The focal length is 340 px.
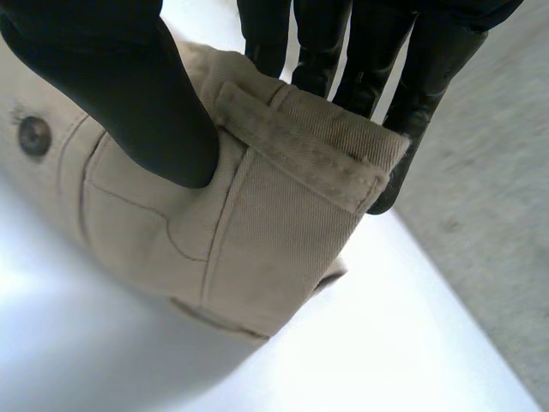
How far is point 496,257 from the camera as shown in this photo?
59.8cm

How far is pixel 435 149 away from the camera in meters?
0.655

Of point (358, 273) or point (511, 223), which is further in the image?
point (511, 223)

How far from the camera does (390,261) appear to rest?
0.539 meters

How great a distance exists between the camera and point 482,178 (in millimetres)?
607

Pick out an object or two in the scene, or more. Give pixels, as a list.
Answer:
- shorts (267, 223)

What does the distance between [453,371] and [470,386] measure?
0.115 feet

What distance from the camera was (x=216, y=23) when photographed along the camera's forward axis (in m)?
0.718

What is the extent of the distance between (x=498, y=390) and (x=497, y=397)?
28 millimetres

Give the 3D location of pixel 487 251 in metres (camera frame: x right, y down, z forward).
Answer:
(0.390, 0.088, 0.605)

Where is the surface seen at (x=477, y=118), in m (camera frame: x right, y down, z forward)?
(0.374, -0.153, 0.608)

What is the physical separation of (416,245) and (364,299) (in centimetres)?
31.4

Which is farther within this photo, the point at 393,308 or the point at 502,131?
the point at 502,131

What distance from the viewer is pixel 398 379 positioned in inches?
13.74

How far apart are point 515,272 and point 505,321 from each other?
9.0 cm

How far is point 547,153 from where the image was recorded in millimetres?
548

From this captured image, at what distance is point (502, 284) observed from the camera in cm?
59.3
